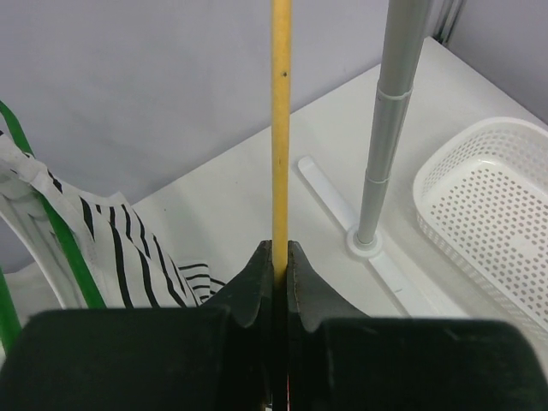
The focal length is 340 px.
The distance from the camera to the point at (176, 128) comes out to 22.1 inches.
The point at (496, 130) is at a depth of 20.8 inches.
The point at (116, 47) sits 16.3 inches from the camera.
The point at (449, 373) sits 1.2 inches from the camera.
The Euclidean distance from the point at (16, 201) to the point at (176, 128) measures 14.9 inches.
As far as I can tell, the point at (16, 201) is 8.1 inches from the camera.
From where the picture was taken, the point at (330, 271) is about 21.1 inches away.
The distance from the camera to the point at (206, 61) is 19.5 inches.
